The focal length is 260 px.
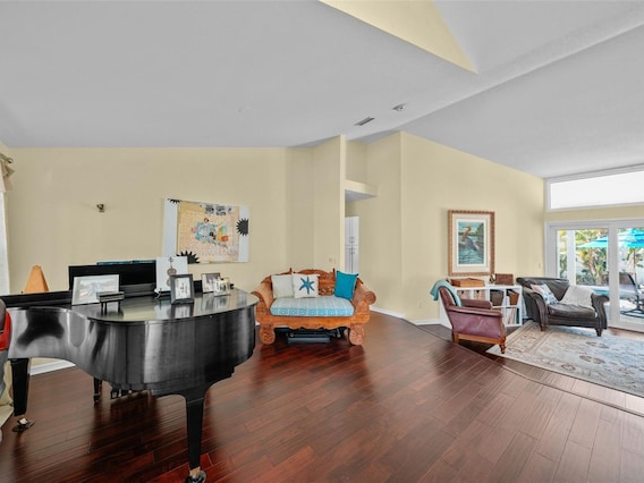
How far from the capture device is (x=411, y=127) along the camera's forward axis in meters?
4.80

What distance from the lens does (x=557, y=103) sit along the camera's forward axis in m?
3.72

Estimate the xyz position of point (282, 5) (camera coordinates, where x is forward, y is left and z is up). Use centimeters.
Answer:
(171, 27, 157)

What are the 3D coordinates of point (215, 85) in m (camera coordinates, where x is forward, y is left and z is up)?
(2.42, 1.03, 1.50)

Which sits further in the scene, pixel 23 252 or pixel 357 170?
pixel 357 170

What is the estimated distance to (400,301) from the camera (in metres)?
4.95

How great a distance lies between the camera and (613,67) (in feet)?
9.88

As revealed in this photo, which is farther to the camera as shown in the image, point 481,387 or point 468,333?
point 468,333

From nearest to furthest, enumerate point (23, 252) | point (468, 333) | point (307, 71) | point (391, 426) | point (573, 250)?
point (391, 426)
point (307, 71)
point (23, 252)
point (468, 333)
point (573, 250)

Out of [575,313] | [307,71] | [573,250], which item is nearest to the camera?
[307,71]

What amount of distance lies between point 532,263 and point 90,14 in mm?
8160

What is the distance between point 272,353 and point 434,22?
3.93m

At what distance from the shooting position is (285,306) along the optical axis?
350cm

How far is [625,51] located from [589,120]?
1.52 m

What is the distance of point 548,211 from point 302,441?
7.57m

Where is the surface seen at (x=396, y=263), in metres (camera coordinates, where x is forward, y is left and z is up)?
(5.04, -1.39, -0.43)

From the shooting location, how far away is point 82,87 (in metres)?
2.11

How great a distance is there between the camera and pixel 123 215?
337 centimetres

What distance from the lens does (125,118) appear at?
8.85 feet

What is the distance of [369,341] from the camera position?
147 inches

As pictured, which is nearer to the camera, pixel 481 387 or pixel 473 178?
pixel 481 387

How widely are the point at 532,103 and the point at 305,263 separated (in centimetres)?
410

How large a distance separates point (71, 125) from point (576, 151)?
776 cm
